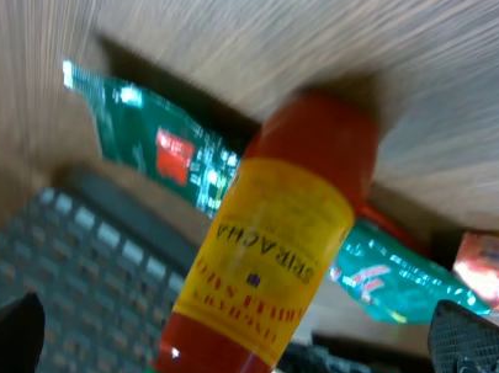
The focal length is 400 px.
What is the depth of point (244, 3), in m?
0.18
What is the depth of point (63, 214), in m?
0.44
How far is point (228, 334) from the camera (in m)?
0.15
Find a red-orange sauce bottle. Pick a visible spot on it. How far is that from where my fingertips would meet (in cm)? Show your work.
Where the fingertips would meet: pixel (235, 317), depth ≈ 9.5 cm
Red-orange sauce bottle: pixel (293, 201), depth ≈ 16.2 cm
Forward = object depth - fingertip depth = 16.2 - 9.5 = 6.7 cm
Right of the fingertips ≈ 2.3 cm
Down from the fingertips ≈ -2.3 cm
Total distance = sqrt(forward^2 + right^2 + down^2) = sqrt(6.7^2 + 2.3^2 + (-2.3)^2) = 7.4 cm
